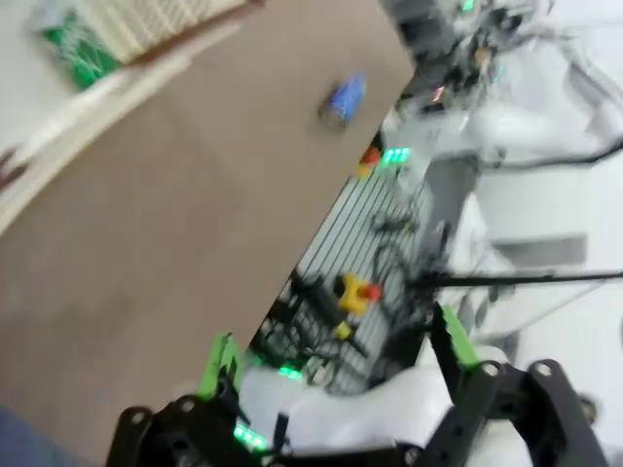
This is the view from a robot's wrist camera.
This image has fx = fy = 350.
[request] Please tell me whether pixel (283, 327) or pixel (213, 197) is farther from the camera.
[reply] pixel (283, 327)
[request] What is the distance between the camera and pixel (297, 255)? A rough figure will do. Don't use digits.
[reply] five hundred fifty-three millimetres
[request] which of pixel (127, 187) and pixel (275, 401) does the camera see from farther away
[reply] pixel (275, 401)
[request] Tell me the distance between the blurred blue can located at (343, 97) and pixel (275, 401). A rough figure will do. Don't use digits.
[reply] five hundred thirty-four millimetres
